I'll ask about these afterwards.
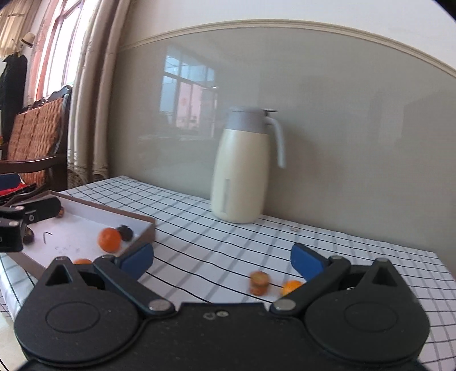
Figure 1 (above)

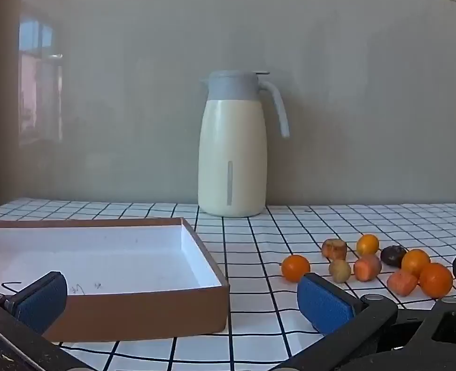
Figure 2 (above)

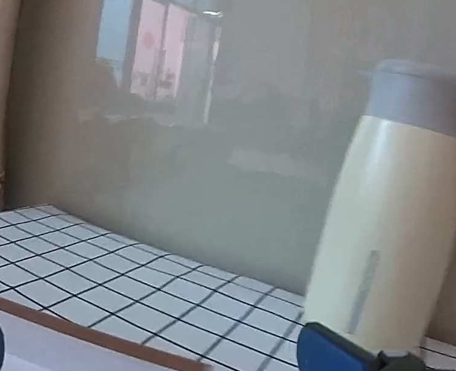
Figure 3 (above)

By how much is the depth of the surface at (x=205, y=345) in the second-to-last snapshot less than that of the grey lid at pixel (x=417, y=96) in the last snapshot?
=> 100 mm
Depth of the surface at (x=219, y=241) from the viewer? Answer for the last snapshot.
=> around 585 mm
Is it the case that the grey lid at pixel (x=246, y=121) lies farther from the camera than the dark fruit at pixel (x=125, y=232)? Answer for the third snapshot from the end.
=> yes
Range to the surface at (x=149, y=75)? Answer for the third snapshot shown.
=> around 611 mm
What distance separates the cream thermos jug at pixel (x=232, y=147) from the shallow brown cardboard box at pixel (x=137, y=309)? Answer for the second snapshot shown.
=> around 419 mm
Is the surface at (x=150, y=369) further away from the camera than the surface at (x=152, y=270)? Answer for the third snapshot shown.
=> no
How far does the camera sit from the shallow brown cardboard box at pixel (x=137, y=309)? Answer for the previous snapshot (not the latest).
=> around 266 mm
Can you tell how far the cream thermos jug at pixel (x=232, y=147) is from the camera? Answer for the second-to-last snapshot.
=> around 641 mm
